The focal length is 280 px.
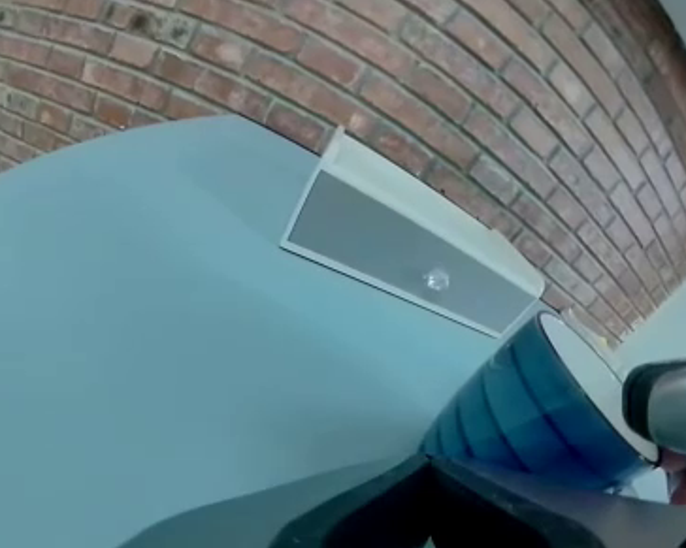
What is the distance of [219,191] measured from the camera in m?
0.25

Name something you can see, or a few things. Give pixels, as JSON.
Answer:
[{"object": "cup", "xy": [539, 405]}]

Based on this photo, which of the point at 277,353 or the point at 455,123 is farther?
the point at 455,123

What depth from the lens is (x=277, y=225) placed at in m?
0.25

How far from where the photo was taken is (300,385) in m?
0.13

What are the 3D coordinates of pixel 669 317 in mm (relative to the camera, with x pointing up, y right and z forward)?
(-94, 1010, 514)

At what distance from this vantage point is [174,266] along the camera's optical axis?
0.16 meters

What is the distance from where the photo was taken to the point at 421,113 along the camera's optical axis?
0.46 metres

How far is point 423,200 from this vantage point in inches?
9.72

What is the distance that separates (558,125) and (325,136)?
16.97 inches

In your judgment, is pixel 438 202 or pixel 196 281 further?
pixel 438 202

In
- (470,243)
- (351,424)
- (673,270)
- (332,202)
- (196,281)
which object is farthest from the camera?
(673,270)

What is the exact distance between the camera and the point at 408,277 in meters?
0.23

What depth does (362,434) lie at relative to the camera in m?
0.12

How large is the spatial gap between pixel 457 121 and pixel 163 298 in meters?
0.50

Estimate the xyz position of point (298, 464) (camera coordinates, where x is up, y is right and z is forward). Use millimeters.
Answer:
(-74, -21, 100)

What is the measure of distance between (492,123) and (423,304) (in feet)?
1.33
